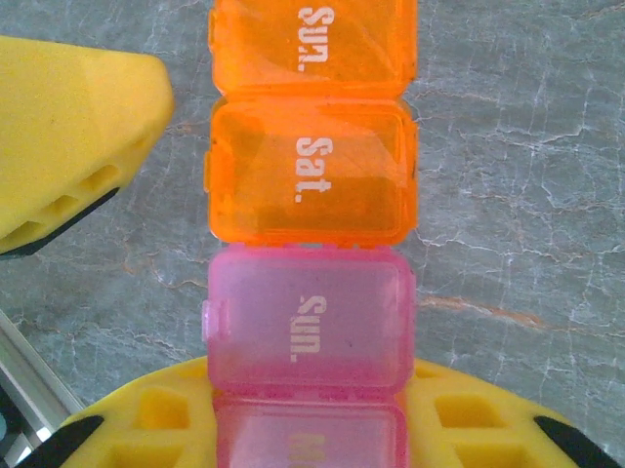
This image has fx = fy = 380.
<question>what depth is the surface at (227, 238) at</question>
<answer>approximately 7.4 cm</answer>
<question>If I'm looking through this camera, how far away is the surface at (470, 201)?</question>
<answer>approximately 19.3 cm</answer>
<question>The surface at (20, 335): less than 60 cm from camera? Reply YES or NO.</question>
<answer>YES</answer>
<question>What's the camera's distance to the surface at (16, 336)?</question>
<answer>approximately 27.1 cm</answer>
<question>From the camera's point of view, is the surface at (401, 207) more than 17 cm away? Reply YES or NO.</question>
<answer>NO</answer>
